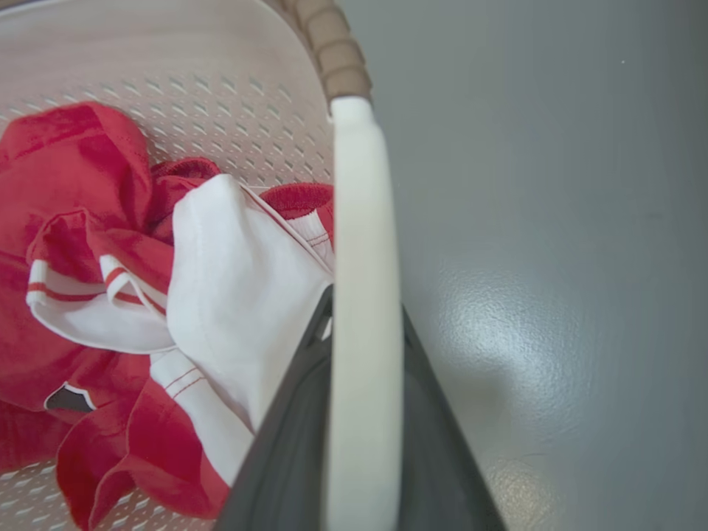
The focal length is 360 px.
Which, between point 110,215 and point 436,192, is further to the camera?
point 436,192

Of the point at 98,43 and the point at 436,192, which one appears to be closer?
the point at 98,43

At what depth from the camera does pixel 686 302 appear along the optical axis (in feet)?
0.568

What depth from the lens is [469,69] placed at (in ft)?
0.718

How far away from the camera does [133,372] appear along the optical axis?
0.184 m

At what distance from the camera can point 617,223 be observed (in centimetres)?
18.7

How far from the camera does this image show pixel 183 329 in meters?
0.152

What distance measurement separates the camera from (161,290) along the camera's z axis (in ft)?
0.530

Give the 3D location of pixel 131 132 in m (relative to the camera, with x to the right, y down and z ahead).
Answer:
(-0.109, -0.065, 0.171)

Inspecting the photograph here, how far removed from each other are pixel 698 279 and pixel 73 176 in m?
0.303

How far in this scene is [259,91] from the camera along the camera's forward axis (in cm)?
15.1

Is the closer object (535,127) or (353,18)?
(535,127)

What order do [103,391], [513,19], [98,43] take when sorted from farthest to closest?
[513,19] > [103,391] > [98,43]

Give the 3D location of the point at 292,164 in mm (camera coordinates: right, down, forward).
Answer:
(-32, -52, 186)

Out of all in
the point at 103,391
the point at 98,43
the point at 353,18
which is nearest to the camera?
the point at 98,43

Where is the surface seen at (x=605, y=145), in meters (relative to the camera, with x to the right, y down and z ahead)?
(0.135, -0.064, 0.194)

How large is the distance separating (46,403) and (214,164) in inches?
6.16

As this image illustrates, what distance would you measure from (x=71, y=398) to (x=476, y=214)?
0.241 m

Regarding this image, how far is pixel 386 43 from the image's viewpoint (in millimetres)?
235

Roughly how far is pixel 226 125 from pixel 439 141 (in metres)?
0.121

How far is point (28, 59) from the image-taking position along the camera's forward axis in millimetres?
140

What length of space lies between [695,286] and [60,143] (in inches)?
12.38

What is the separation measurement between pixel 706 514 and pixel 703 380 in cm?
6.0
